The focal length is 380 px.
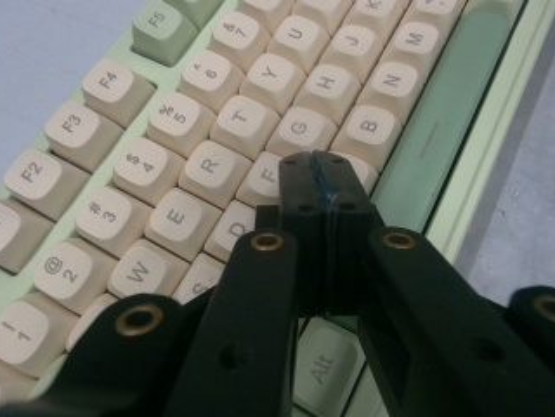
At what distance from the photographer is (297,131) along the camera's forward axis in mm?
117

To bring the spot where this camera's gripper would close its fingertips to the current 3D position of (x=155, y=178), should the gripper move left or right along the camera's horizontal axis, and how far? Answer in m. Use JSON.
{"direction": "left", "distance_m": 0.046}

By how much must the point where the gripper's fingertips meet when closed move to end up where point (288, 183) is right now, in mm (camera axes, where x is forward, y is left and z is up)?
(-15, 6, 2)

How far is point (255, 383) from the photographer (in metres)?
0.048

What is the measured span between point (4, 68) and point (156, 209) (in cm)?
14.8

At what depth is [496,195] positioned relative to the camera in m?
0.130

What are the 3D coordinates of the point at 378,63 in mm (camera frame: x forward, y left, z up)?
(127, -35, 49)

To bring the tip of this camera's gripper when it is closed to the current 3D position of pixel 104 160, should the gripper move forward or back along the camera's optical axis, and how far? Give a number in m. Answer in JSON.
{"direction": "forward", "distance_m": 0.019}

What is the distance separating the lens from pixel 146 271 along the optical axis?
10.7 centimetres

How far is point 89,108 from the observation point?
0.128 m

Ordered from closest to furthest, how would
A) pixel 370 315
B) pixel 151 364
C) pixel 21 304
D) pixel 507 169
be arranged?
pixel 151 364 → pixel 370 315 → pixel 21 304 → pixel 507 169

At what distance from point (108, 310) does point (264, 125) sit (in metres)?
0.076

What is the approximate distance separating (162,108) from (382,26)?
80 millimetres

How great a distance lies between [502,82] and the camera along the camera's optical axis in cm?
12.3

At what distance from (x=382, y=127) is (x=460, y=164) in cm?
2.7

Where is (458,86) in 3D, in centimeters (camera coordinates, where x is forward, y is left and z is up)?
(11.7, -5.8, 3.9)

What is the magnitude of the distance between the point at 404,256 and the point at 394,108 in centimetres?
6.3

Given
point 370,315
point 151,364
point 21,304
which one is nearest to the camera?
point 151,364

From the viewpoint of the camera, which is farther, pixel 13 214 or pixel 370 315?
pixel 13 214

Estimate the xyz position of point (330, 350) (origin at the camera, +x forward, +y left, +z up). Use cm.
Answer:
(9.4, -1.3, -3.6)

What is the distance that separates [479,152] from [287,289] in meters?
0.086

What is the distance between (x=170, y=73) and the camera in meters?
0.136

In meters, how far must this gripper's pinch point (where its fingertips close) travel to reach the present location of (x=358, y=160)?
0.018

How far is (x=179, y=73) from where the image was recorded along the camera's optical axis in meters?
0.136

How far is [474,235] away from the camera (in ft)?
0.415

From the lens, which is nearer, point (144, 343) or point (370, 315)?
point (144, 343)

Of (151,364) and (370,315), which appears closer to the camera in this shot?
(151,364)
